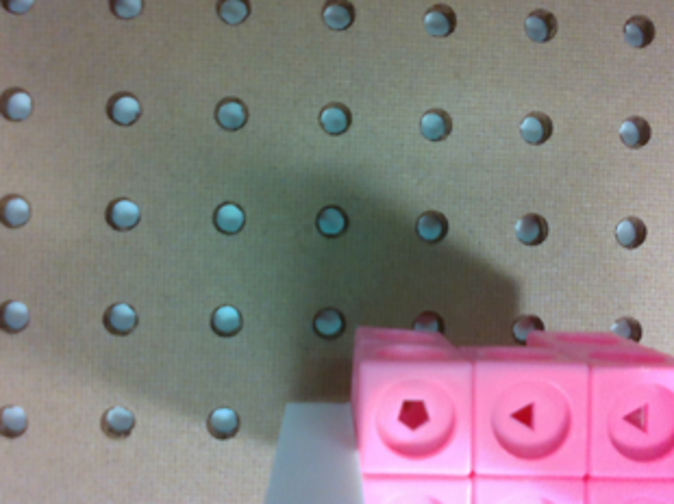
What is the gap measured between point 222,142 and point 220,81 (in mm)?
14

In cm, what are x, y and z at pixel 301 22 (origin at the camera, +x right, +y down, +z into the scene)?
(-0.8, -5.3, 15.4)

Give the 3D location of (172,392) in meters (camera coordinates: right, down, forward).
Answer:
(-0.038, 0.032, 0.155)

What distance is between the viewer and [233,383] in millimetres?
156

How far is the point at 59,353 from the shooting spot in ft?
0.50

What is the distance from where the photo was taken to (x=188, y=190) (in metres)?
0.15

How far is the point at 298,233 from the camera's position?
0.510 feet

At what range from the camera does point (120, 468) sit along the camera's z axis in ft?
0.51

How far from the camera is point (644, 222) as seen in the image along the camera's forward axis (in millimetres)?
161

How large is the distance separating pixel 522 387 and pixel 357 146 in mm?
71

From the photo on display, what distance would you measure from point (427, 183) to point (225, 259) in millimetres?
51

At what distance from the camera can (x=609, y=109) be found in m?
0.16

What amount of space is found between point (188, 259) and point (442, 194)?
6.1 cm

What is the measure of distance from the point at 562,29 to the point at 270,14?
0.07 meters

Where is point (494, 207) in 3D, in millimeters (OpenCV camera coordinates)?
(37, -11, 158)

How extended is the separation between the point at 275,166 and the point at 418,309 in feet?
0.16

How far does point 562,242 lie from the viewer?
0.524 ft

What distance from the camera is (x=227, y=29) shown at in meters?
0.15
